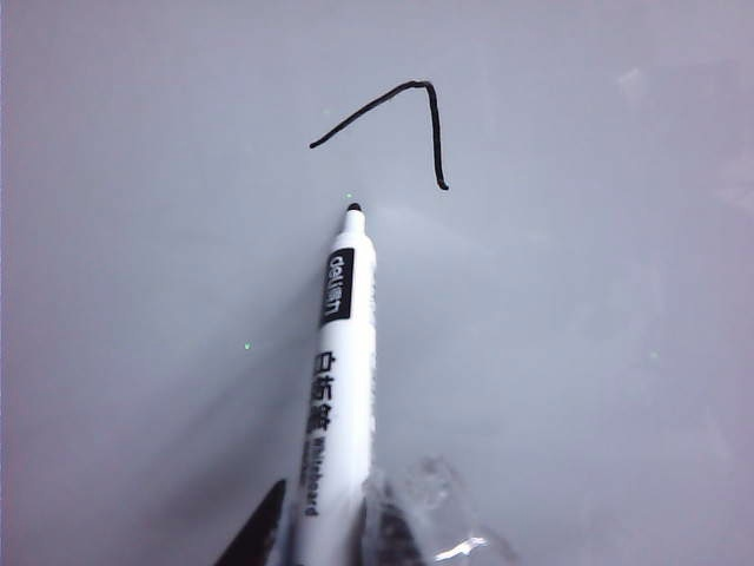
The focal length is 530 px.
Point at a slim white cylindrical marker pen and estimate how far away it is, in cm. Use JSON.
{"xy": [336, 390], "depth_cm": 11.5}
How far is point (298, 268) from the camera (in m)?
0.191
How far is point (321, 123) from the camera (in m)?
0.173
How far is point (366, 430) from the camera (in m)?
0.112
